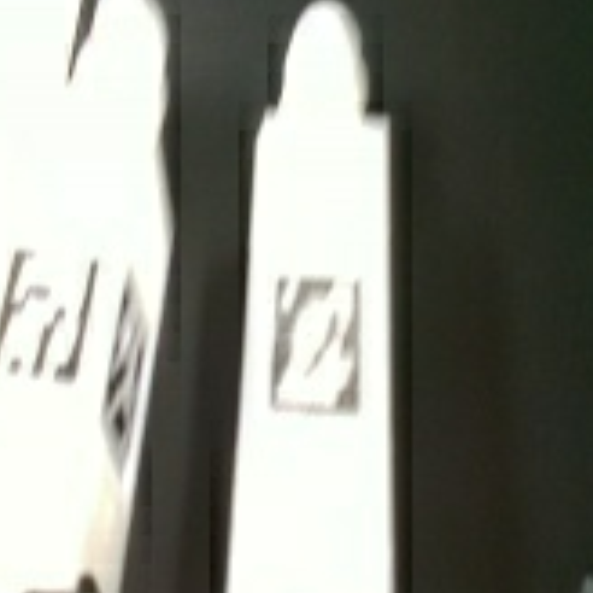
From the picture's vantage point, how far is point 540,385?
15.2 centimetres

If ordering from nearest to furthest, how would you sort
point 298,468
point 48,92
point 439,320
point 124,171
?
point 298,468 < point 124,171 < point 439,320 < point 48,92

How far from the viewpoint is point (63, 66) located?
184 mm

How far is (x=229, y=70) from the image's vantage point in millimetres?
184

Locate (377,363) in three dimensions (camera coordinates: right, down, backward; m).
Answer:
(0.017, 0.008, -0.118)

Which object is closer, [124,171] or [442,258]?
[124,171]

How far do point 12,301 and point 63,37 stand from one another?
81mm

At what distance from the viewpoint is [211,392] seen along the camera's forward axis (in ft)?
0.493

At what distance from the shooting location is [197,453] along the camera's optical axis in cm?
14.5

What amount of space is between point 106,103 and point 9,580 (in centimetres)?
6.7

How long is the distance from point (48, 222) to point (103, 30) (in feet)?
0.120

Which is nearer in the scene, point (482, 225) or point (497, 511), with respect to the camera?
point (497, 511)

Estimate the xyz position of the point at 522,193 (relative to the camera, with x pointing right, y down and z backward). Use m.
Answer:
(0.067, -0.017, -0.171)

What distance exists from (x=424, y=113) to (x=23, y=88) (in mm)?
125

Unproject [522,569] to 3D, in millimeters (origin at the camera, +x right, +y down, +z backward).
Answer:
(55, 37, -137)

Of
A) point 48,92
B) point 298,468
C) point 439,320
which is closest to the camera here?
point 298,468

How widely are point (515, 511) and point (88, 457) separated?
0.330ft

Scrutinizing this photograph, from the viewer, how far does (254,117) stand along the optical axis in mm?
178

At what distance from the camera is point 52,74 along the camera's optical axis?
0.601 ft

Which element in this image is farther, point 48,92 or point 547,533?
point 48,92

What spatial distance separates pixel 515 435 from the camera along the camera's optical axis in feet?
0.483

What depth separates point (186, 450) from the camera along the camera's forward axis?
0.146 meters

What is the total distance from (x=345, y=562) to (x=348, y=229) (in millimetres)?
44
